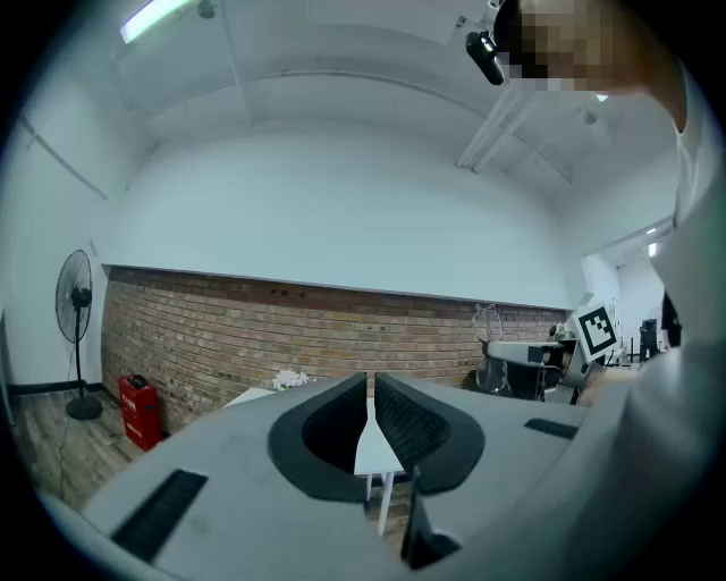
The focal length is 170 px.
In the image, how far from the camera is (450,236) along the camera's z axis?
1.138 metres

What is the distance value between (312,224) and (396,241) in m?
0.539

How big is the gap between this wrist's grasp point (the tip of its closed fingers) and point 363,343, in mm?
968

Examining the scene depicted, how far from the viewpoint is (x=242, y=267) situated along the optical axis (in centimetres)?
88.8

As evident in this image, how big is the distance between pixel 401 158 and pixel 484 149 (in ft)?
2.837

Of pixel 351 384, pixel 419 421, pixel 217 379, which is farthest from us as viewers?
pixel 217 379

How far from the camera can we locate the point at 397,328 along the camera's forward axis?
3.564ft

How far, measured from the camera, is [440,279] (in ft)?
3.457

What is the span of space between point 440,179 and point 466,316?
1.153 meters

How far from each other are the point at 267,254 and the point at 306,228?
0.286 m

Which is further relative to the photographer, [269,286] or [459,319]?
[459,319]

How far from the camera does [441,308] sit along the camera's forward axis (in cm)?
116.0

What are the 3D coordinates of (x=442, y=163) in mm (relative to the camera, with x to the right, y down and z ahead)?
(734, -1182, 1306)

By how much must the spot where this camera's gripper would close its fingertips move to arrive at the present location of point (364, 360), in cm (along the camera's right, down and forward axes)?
(-0.6, 38.2, 90.6)

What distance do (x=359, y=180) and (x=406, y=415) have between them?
135.1 centimetres

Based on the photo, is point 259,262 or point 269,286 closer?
point 259,262

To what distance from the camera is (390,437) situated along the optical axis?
3.34 inches

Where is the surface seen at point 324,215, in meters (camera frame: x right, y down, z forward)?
(-0.251, -0.479, 1.025)

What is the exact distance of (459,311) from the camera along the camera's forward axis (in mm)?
1176

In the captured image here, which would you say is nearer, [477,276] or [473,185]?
[477,276]

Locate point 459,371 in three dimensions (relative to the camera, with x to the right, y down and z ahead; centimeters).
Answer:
(69.3, 59.3, 108.2)

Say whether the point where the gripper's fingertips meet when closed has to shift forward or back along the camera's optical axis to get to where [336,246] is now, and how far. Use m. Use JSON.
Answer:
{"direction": "forward", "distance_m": 0.885}

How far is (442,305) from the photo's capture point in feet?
3.821

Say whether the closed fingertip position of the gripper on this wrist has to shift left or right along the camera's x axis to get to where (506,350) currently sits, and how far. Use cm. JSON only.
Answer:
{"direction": "right", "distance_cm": 18.4}

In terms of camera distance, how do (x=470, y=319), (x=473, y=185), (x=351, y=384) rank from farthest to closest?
(x=473, y=185) → (x=470, y=319) → (x=351, y=384)

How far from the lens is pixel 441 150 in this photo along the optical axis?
4.451ft

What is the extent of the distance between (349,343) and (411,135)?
1983mm
